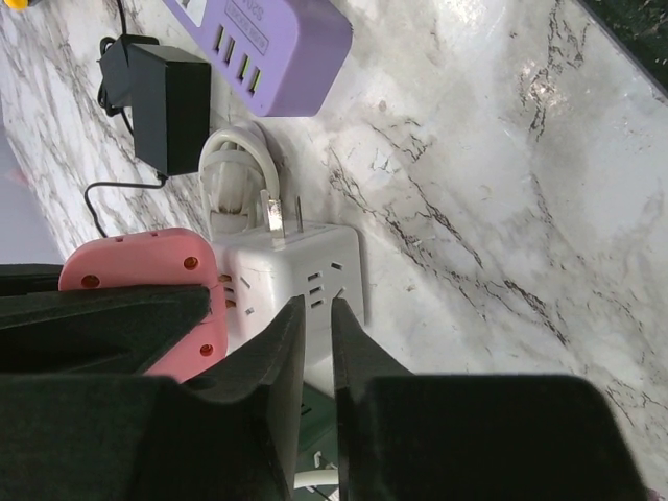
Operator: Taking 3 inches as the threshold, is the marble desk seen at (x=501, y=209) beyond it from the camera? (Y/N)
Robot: Y.
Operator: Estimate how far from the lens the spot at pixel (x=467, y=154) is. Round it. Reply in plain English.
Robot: Somewhere near 6 inches.
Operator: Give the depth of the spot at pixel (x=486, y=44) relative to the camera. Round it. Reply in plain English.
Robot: 5 inches from the camera.
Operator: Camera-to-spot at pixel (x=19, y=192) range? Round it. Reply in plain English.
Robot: Maybe 28 inches.
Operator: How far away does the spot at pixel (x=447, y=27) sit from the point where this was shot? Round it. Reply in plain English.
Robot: Around 6 inches.
